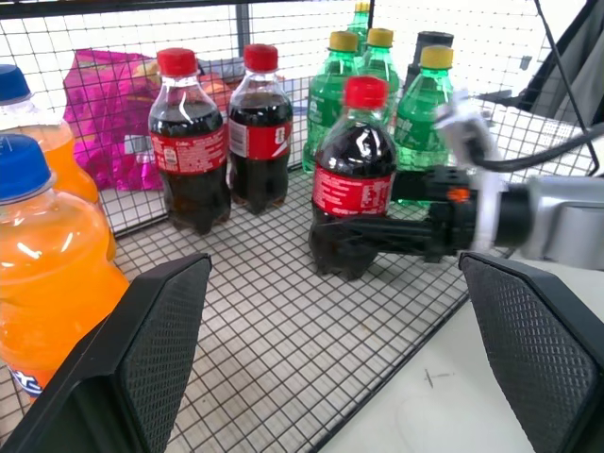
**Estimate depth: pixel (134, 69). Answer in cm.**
I'd say 41.9 centimeters.

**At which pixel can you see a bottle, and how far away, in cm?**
(351, 184), 26.1 centimeters

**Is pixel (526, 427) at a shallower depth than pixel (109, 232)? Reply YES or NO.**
YES

